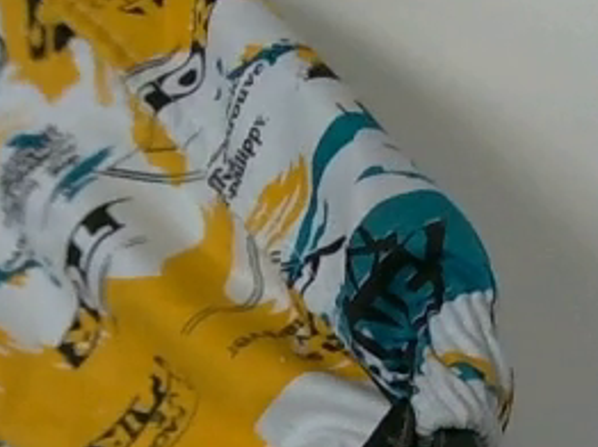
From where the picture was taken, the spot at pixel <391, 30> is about 446mm away.
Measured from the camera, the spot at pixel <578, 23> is 418mm away.
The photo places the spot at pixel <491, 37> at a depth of 430mm.
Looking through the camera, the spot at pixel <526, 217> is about 407mm away.
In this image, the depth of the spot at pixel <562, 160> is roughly 407mm.
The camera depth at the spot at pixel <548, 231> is 402mm.
